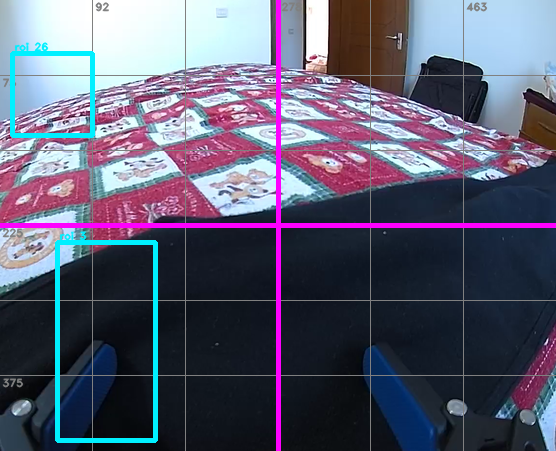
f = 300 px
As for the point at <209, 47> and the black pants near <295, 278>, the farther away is the point at <209, 47>.
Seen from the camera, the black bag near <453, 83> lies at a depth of 1.735 m.
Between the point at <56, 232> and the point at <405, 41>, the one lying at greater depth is the point at <405, 41>.
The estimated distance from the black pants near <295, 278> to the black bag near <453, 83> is 2.349 m.
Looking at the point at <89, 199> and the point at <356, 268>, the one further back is the point at <89, 199>.
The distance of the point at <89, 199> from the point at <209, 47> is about 2.304 m.
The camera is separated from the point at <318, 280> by 0.122 m.
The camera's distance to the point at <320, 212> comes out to 0.161 m.
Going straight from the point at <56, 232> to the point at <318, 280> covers 0.169 m.
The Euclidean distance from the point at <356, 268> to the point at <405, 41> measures 2.608 m.
